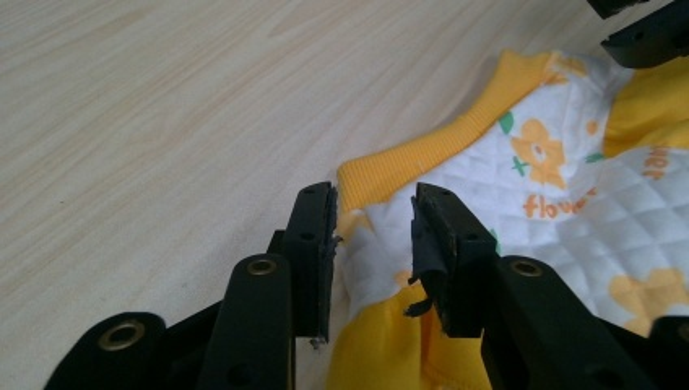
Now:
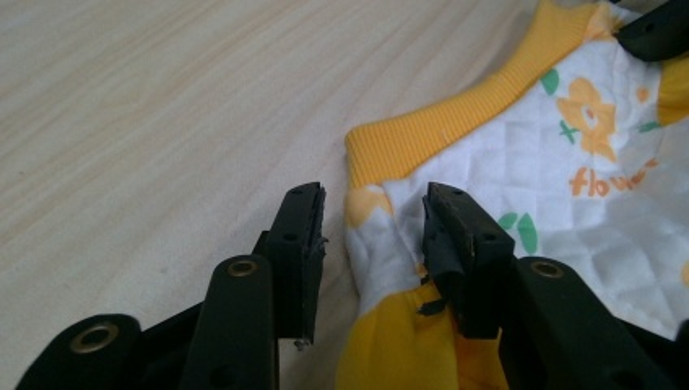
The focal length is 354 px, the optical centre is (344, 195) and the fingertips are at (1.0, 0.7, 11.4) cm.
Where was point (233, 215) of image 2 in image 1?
[242, 238]
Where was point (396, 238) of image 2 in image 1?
[378, 251]
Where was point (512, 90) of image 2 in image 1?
[477, 128]
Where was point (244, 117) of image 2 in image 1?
[251, 152]
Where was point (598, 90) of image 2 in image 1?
[547, 129]
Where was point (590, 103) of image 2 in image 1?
[539, 140]
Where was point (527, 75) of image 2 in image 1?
[488, 116]
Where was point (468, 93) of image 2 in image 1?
[440, 130]
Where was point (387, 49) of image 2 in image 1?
[374, 91]
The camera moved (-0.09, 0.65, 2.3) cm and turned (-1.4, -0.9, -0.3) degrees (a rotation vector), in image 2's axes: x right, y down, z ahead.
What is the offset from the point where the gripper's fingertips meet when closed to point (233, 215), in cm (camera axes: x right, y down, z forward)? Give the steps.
In image 1: (242, 238)
Lens distortion: small
Corrected for the turn = (242, 238) rotated by (1.4, 0.9, 0.3) degrees = (248, 229)
Shift in x = 248 - 233 = 15 px
Pixels from centre = 248 - 344 = -96 px
Depth = (focal length * move right - pixels from centre * move ahead) / shift = (354 * (-0.09) - (-96) * 2.3) / 15 = (-31.86 - (-220.8)) / 15 = 188.94 / 15 = 12.6 cm
Right of the camera = (x - centre x) * depth / focal length = (233 - 344) * 12.6 / 354 = -4.0 cm
Down from the camera = (y - centre y) * depth / focal length = (215 - 195) * 12.6 / 354 = 0.7 cm
From the fingertips = (right, down, depth) - fingertips = (-4.0, 0.7, 12.6) - (1.0, 0.7, 11.4) = (-5.0, 0.0, 1.2) cm
Between the fingers? maybe
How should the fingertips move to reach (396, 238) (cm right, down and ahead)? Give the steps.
In image 1: (378, 251)
Lens distortion: small
Corrected for the turn = (378, 251) rotated by (1.4, 0.9, 0.3) degrees = (383, 242)
Shift in x = 383 - 396 = -13 px
Pixels from centre = 383 - 344 = 39 px
Depth = (focal length * move right - pixels from centre * move ahead) / shift = (354 * (-0.09) - 39 * 2.3) / (-13) = (-31.86 - 89.7) / (-13) = -121.56 / (-13) = 9.4 cm
Right of the camera = (x - centre x) * depth / focal length = (396 - 344) * 9.4 / 354 = 1.4 cm
Down from the camera = (y - centre y) * depth / focal length = (238 - 195) * 9.4 / 354 = 1.1 cm
From the fingertips = (right, down, depth) - fingertips = (1.4, 1.1, 9.4) - (1.0, 0.7, 11.4) = (0.4, 0.4, -2.0) cm
Between the fingers? yes
